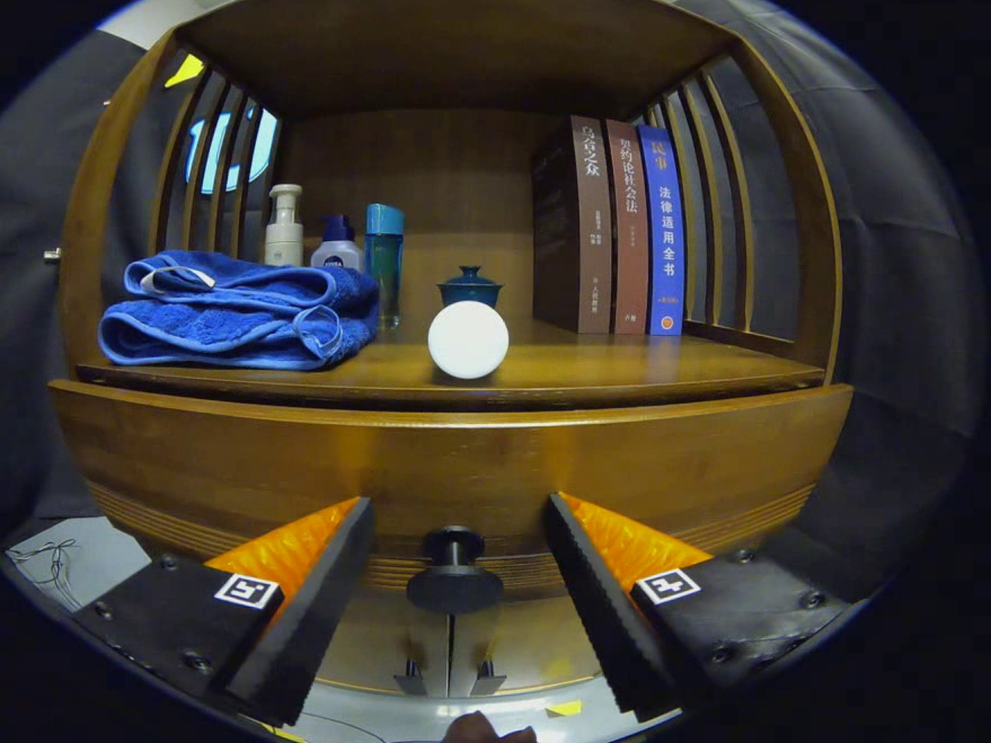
In this picture, how far from the camera is the blue towel (cm)? Answer in JSON. -> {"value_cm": 17.8}
Estimate the white ball's real width, not how big it looks in the image. In cm, please. Answer in JSON. -> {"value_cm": 3.5}
distance the white ball located at (467,327) and the blue towel located at (221,310)
In cm, please. Answer in JSON. -> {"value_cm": 14.0}
Along the viewing direction, how far away is the white ball (cm)? Answer in JSON. -> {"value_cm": 15.9}
